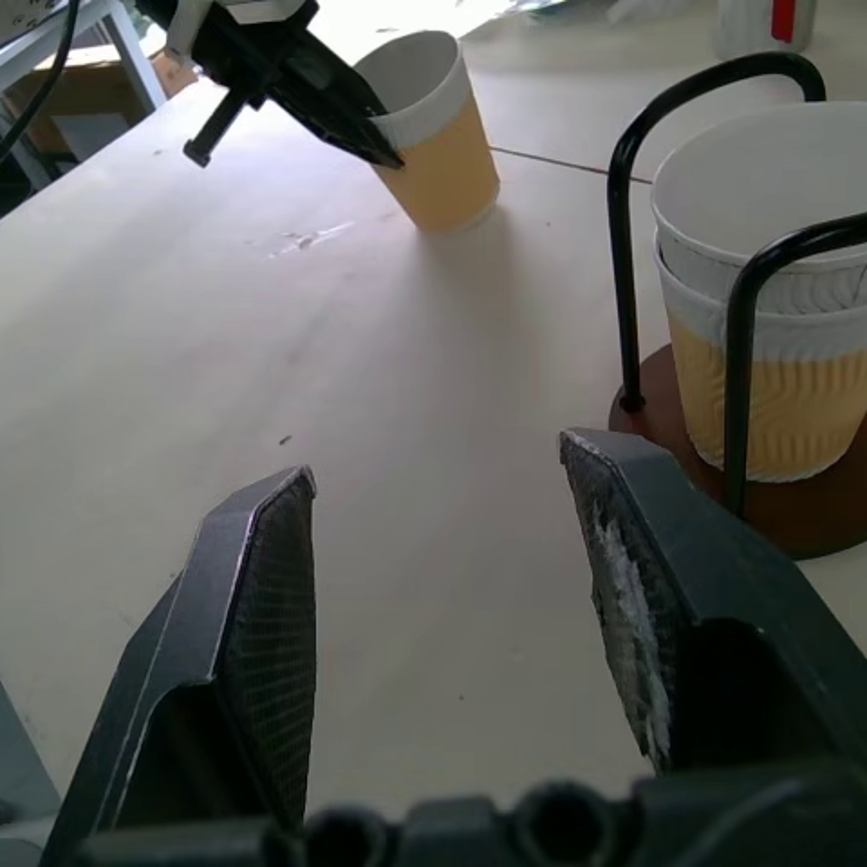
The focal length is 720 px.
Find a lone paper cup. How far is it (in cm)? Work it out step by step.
Position in the image: (432, 129)
Edge pixels: (397, 39), (451, 229)
Size in the image = sqrt((451 - 397)^2 + (229 - 39)^2) = 198 px
Real size ≈ 10.1 cm
Distance from the camera = focal length * real size / size in the image = 720 * 10.1 / 198 = 36.7 cm
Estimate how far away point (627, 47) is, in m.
0.470
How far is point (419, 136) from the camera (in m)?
0.356
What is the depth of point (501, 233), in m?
0.383
